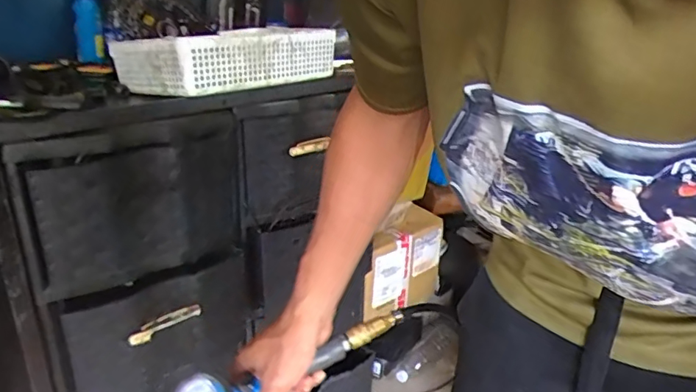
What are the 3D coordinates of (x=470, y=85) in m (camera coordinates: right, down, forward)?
(0.068, -0.061, 0.290)

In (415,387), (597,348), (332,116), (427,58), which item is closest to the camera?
(427,58)

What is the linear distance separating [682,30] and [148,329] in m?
0.785

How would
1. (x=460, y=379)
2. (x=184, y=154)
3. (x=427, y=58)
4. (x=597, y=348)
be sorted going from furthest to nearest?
1. (x=184, y=154)
2. (x=460, y=379)
3. (x=597, y=348)
4. (x=427, y=58)

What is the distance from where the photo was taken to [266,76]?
0.852m

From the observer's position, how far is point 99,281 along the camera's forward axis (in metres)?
0.778

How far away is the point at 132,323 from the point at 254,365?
1.111 ft

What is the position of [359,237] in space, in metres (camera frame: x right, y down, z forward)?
(0.011, 0.042, 0.529)

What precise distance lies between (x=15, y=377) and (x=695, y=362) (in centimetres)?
119.6

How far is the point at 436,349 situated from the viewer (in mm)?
1504

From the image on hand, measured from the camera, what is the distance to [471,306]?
0.595 metres

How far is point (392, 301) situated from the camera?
1.361 meters

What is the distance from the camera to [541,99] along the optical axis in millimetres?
253

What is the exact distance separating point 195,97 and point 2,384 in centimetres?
76.8

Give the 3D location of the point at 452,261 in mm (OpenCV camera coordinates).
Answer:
(310, 196, 1567)

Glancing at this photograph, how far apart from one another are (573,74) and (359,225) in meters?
0.315

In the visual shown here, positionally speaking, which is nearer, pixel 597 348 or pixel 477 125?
pixel 477 125

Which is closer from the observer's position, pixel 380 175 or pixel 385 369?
pixel 380 175

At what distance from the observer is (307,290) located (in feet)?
1.751

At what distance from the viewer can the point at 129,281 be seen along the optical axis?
81.2cm

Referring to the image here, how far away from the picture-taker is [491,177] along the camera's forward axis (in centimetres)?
32.9

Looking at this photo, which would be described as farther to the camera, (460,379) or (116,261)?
(116,261)

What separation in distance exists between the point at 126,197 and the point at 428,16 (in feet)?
2.072
